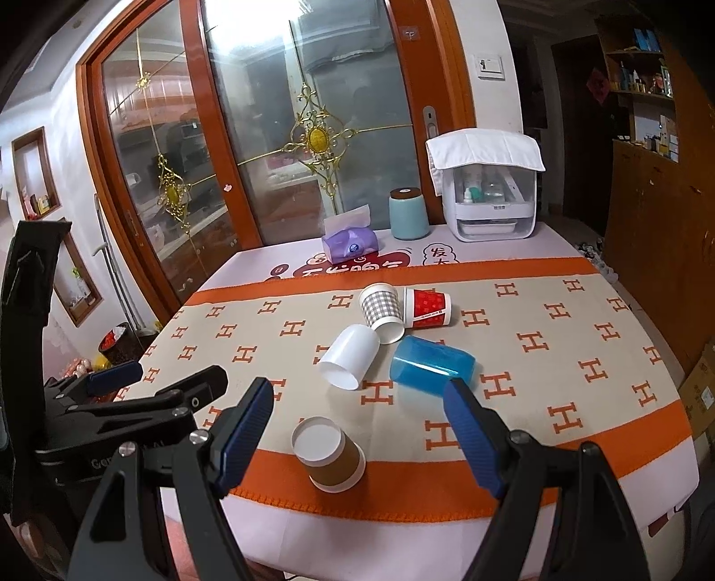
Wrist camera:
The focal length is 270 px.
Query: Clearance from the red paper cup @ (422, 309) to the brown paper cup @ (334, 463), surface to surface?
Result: 21.8 cm
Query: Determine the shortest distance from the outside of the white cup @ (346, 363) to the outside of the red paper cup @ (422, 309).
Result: 5.7 cm
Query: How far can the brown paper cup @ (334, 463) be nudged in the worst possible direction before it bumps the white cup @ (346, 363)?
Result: 9.6 cm
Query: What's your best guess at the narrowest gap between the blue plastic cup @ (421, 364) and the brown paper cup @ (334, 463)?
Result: 10.7 cm
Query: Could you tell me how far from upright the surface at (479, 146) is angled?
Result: 41°
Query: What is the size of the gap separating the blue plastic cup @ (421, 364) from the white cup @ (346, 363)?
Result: 3.7 cm
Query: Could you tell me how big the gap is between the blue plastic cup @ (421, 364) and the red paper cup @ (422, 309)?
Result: 7.3 cm
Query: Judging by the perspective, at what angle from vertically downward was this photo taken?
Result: 57°
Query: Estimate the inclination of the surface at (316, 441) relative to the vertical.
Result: 86°
